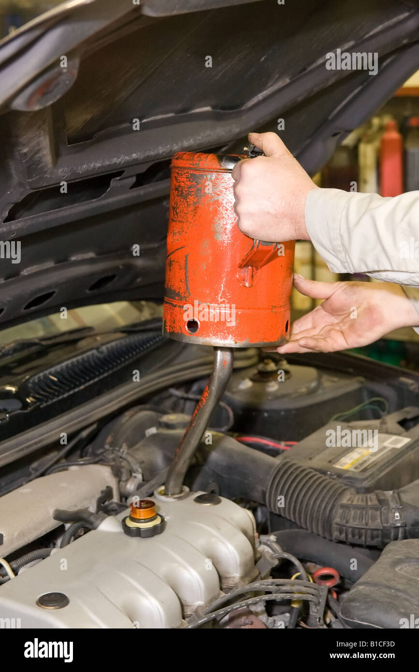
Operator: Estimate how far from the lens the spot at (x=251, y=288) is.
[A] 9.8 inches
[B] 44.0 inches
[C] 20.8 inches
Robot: B
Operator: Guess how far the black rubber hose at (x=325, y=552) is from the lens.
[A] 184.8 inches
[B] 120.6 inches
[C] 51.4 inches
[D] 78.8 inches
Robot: C
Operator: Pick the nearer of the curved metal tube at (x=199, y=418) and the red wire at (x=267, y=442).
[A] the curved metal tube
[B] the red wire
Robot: A
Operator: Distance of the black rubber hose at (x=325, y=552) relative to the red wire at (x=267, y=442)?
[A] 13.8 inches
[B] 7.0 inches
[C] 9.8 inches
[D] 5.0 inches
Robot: C
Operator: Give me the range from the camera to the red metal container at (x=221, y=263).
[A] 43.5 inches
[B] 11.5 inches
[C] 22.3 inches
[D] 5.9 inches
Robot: A
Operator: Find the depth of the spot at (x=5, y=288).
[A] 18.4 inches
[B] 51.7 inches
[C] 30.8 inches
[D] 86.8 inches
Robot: B
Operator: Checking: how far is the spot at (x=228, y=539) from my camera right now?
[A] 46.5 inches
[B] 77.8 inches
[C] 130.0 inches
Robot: A
